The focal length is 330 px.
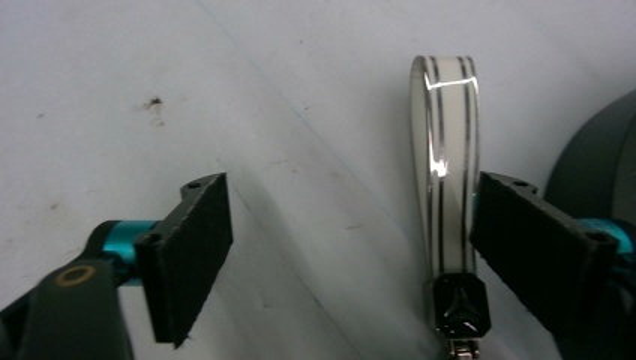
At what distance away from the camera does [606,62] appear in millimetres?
124

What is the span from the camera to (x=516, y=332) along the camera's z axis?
99 mm

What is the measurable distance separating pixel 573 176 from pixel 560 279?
0.176 ft

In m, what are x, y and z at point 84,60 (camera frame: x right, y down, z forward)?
(-0.094, -0.048, 0.130)

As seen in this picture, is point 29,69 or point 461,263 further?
point 29,69

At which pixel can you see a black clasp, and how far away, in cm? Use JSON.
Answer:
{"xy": [461, 305], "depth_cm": 9.3}

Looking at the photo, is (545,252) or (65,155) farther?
(65,155)

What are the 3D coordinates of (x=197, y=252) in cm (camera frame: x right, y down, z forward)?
(-2.7, 1.6, 7.3)

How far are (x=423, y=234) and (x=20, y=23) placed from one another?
0.597ft

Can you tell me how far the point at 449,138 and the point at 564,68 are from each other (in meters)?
0.067

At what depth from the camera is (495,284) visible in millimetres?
101

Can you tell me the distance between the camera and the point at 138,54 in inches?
5.14

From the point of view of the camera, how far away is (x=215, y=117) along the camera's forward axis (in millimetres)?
122

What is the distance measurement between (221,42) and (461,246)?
0.116 m

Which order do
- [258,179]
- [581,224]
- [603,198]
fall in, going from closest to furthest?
[581,224] → [603,198] → [258,179]

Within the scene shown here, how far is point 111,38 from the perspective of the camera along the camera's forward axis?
13.3cm

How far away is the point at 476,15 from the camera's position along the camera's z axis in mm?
132

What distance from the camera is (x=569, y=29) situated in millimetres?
129
